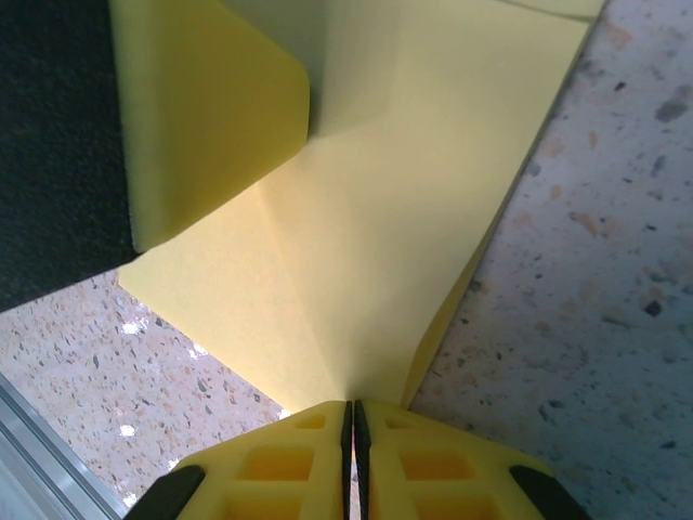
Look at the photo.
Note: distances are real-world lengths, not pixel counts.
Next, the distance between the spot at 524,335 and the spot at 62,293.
about 15.9 centimeters
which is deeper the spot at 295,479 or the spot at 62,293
the spot at 62,293
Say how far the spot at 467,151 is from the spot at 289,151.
about 3.0 centimeters
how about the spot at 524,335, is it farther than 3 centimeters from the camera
yes
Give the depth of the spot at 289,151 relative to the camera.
about 7.5 centimeters
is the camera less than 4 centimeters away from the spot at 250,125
no
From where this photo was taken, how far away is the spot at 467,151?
about 6.8 centimeters
